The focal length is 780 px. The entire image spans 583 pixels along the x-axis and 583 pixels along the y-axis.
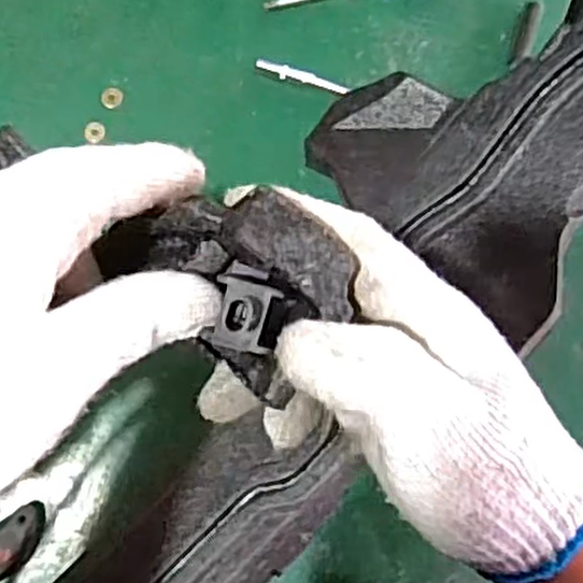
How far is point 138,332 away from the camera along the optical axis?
10.33 inches

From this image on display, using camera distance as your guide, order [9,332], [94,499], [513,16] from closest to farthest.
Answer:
[9,332] < [94,499] < [513,16]

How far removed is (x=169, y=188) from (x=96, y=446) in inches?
16.23

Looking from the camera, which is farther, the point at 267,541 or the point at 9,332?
the point at 267,541

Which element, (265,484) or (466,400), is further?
(265,484)

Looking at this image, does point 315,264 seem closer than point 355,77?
Yes

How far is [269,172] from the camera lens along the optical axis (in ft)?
2.24

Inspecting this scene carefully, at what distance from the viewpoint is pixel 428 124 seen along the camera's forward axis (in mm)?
609

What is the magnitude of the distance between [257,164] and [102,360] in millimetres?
450

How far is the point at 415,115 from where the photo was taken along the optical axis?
0.61 meters

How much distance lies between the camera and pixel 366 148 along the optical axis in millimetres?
609

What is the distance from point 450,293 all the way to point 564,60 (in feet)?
1.03

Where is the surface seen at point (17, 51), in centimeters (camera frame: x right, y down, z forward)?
(-24.2, -21.3, 66.6)

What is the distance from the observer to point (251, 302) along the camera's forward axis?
0.876 feet

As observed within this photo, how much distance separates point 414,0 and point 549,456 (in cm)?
53.7

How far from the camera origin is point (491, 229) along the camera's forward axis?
0.55 m

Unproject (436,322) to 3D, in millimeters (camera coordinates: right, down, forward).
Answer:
(51, 11, 286)

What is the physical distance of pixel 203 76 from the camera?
2.225ft

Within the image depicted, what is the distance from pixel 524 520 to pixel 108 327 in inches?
6.06

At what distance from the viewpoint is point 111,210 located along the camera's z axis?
0.26 m

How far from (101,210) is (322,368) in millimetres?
89

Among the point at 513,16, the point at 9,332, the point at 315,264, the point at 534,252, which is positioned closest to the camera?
the point at 9,332

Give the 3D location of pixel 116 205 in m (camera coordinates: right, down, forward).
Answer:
(-0.059, -0.029, 0.257)
